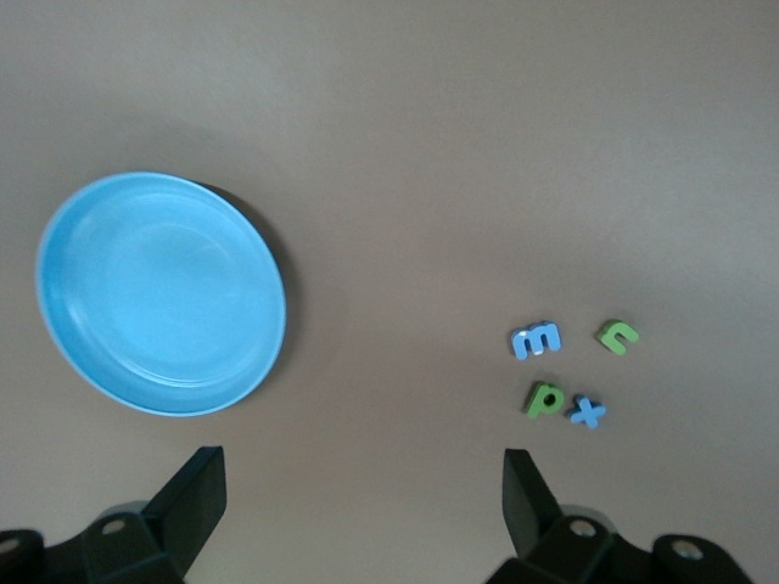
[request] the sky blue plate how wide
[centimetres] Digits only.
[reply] 19.8
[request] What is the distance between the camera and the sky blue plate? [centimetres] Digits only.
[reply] 38.7
